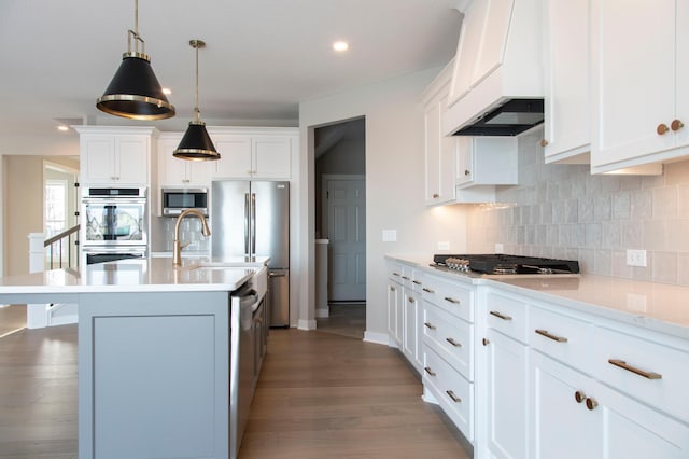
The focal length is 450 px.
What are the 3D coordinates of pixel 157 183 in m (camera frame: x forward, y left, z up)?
(5.67, 2.38, 0.58)

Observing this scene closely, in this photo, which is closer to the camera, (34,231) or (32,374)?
(32,374)

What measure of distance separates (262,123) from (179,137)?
1198 millimetres

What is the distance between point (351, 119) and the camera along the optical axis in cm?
498

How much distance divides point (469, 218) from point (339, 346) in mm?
1797

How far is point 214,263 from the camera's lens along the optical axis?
3.64m

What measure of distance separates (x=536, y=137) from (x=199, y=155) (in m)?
2.61

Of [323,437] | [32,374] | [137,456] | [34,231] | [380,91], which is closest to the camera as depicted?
[137,456]

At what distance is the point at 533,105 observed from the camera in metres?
2.31

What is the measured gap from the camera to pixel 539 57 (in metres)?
2.09

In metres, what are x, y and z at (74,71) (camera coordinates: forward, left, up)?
(4.39, 2.66, 1.55)

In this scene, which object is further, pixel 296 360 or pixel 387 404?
pixel 296 360

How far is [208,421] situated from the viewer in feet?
6.55

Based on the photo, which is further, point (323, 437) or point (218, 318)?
point (323, 437)

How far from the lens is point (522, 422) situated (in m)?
1.73

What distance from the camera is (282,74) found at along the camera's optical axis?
450 cm

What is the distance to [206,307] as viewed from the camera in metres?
2.00

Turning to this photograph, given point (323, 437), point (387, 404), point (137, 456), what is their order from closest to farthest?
point (137, 456) < point (323, 437) < point (387, 404)

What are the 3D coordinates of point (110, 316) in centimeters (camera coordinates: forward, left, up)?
(196, 103, -38)

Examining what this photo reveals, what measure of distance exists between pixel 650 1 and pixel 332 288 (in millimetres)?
6222

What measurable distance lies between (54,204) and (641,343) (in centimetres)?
1163

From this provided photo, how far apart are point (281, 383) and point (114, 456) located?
1.51m

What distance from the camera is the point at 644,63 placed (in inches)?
57.5
